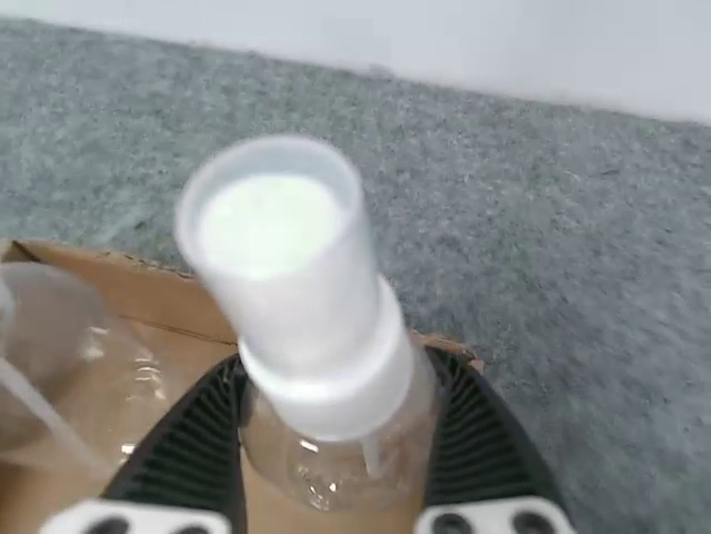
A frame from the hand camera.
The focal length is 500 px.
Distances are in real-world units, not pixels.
Query: How far does point [449, 325] sit from point [377, 205]? A rough figure will do. Tell me briefly.
Result: approx 81 mm
Query: How far does point [471, 228] sit from point [301, 23]? A rough figure will do. Tell me briefly.
Result: approx 159 mm
Query: How far does point [261, 417] sit from point [341, 455]? A rough figure will do. Tell me briefly.
Result: approx 18 mm
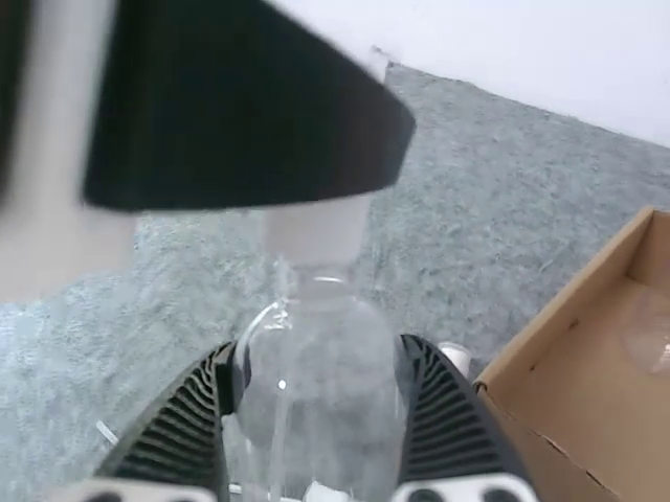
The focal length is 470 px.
Query: How far does point [433, 271] sit from point [473, 240]? A rough figure will do. Tell me briefly.
Result: approx 42 mm
Query: How far does point [506, 429] sit from point [456, 271]? A rough figure will do. Tell me briefly.
Result: approx 123 mm
Query: How far does point [550, 362] sit from point [617, 249]? A rough figure will do. Tell me briefly.
Result: approx 75 mm
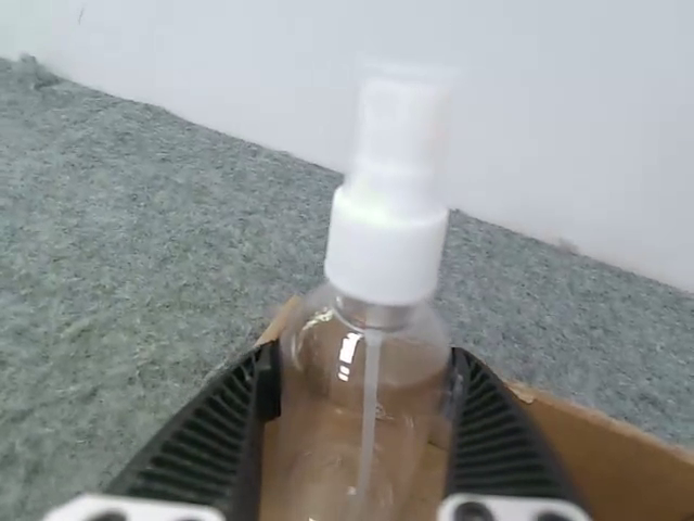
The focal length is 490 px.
Query: How far does point [328, 472] sit from point [315, 152]? A rough figure will do. Tell me briefly.
Result: approx 294 mm
Query: How far does point [669, 422] sit from point [170, 373]? A rough figure will do. Tell me briefly.
Result: approx 243 mm
Query: How far does point [227, 90] sit from point [155, 56]? A rough figure will do. Tell me briefly.
Result: approx 63 mm
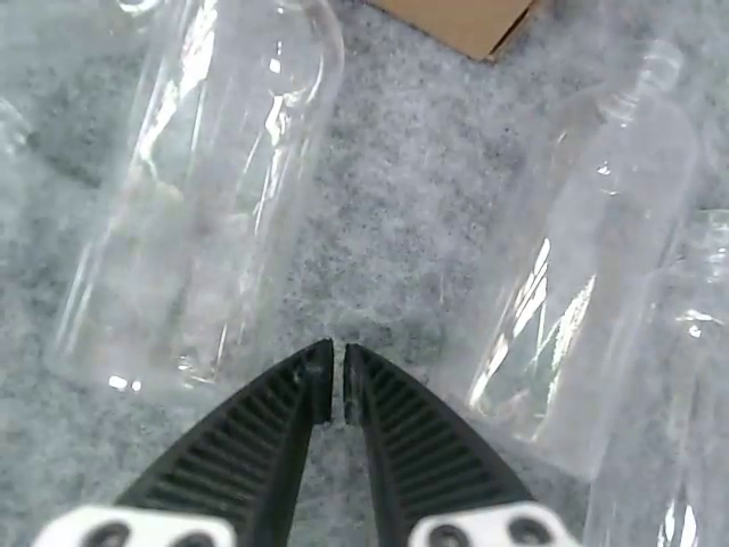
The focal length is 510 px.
Query: How far does point [91, 245] sit from point [25, 414]? A rough figure will do. Tell me briefly.
Result: approx 48 mm
Query: How far does point [488, 409] sit from point [600, 145]? A rough figure will do. Tell me briefly.
Result: approx 95 mm
Query: How far does point [636, 178] sit from point [711, 310]? A rough figure will do. Tell me briefly.
Result: approx 52 mm
